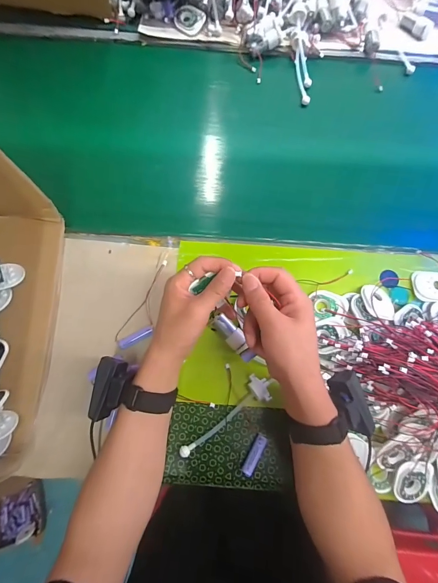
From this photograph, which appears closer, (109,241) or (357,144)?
(109,241)

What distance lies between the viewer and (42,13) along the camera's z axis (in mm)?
602

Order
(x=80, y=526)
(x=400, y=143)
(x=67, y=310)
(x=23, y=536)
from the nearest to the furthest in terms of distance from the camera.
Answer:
1. (x=80, y=526)
2. (x=67, y=310)
3. (x=400, y=143)
4. (x=23, y=536)

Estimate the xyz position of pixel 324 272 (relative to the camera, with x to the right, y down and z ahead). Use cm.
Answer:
(16.1, -3.0, 46.9)

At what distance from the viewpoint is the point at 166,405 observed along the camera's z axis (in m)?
0.363

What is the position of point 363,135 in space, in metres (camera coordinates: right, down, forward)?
(0.426, -0.464, 0.909)

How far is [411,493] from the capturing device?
38.9 cm

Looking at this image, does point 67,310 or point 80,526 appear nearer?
point 80,526

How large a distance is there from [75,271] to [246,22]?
23.08 inches

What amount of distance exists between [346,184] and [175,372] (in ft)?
3.012

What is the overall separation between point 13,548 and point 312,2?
169.1cm

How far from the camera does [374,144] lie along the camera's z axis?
91.7cm

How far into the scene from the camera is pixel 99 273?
1.532ft

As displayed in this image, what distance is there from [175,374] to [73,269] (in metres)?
0.233

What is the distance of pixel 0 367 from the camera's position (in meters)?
0.421

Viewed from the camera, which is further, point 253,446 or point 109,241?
point 109,241

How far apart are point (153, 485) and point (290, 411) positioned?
0.189m

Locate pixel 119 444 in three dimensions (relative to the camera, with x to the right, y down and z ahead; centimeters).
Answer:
(-11.3, 17.5, 35.0)

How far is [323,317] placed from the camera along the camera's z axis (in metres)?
0.445

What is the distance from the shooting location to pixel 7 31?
57.5 centimetres

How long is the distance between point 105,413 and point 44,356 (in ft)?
0.475

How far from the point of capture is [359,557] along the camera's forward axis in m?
0.333

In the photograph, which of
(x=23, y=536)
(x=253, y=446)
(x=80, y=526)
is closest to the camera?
(x=80, y=526)
